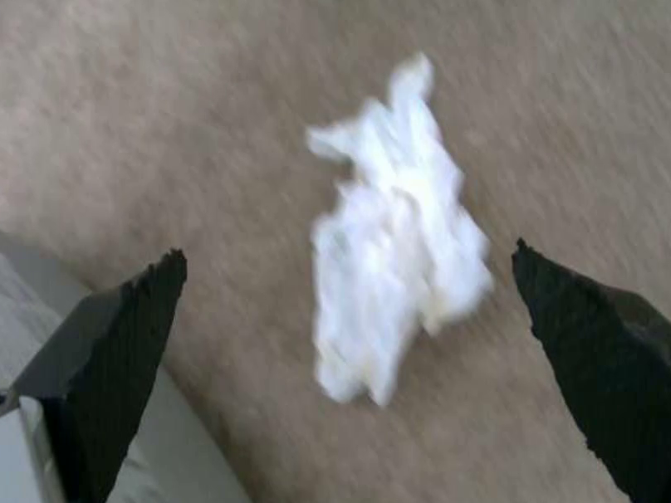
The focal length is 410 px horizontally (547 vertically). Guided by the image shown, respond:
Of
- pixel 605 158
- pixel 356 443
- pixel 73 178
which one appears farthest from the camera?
pixel 73 178

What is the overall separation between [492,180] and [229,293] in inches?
5.44

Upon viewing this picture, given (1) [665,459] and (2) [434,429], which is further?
(2) [434,429]

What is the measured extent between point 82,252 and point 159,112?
0.299ft

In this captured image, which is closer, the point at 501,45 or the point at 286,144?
the point at 501,45

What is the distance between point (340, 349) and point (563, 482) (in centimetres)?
9.2

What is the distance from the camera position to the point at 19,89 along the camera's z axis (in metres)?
0.313

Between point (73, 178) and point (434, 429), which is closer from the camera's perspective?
point (434, 429)

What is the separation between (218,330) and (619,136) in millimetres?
194

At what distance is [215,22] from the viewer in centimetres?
24.0

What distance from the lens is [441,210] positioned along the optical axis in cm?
16.2

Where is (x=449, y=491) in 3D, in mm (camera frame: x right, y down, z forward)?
(48, 76, 168)

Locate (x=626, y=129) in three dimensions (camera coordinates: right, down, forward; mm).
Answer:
(109, -34, 157)

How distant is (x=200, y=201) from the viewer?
23.2cm

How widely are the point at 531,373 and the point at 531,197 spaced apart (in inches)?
2.08

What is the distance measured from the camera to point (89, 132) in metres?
0.275

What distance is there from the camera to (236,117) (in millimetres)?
228

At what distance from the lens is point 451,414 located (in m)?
0.171

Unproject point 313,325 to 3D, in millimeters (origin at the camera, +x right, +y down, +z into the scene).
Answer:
(-11, 28, 198)

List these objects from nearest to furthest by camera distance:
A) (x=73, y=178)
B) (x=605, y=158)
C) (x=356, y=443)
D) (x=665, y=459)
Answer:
(x=665, y=459), (x=605, y=158), (x=356, y=443), (x=73, y=178)

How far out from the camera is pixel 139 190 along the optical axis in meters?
0.252

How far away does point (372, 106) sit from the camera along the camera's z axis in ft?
0.560

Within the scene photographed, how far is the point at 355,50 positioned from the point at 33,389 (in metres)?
0.176
